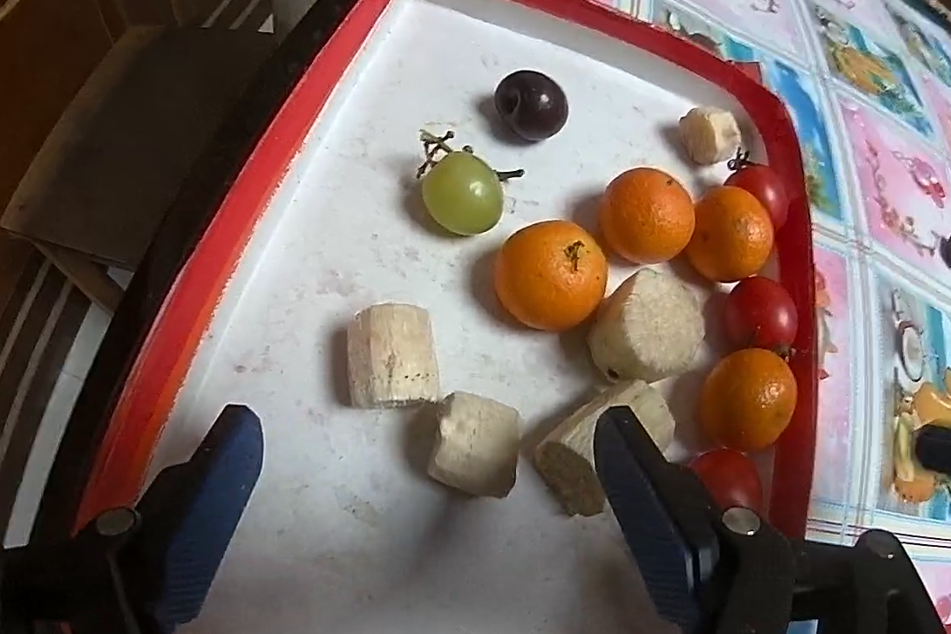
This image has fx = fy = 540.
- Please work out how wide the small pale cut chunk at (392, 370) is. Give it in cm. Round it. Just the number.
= 2
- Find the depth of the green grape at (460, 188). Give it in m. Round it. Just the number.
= 0.17
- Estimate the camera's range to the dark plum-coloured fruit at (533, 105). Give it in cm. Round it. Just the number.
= 19
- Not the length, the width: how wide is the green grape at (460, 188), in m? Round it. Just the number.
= 0.03
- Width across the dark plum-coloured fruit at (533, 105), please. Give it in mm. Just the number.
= 28
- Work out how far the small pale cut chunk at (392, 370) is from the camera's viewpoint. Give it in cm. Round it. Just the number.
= 14
